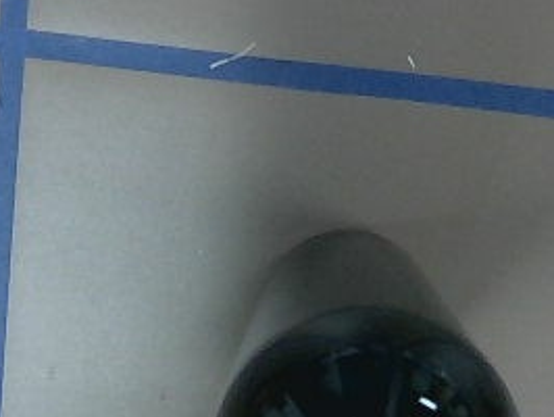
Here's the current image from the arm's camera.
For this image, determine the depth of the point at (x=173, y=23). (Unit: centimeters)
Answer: 35.2cm
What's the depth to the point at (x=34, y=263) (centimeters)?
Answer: 36.5cm
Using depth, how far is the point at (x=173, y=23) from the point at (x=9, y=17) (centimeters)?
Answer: 5.9cm
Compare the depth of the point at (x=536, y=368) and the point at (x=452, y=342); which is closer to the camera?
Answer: the point at (x=452, y=342)
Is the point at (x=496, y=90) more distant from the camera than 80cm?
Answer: nope
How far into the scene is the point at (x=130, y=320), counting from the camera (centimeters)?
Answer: 36.6cm
